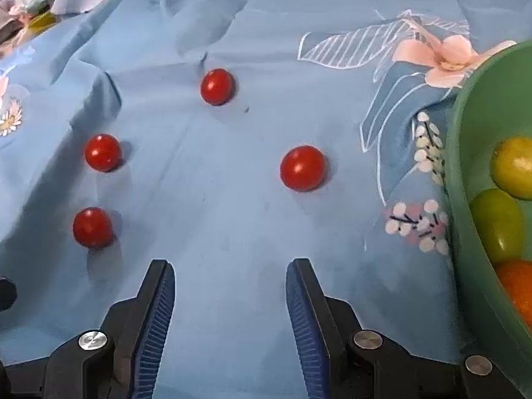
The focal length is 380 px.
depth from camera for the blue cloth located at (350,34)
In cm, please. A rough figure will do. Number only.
28

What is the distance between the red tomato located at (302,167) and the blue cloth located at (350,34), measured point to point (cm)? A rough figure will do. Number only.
13

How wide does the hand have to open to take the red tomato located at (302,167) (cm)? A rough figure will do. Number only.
3

